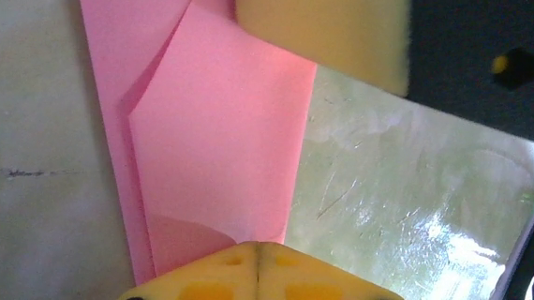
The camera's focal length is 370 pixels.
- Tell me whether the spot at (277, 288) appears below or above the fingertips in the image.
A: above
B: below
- B
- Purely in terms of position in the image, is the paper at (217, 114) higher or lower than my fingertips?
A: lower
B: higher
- B
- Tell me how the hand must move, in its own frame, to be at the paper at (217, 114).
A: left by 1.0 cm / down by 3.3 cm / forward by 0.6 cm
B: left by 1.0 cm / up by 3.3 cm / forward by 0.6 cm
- B
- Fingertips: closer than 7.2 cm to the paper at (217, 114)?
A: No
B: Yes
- B
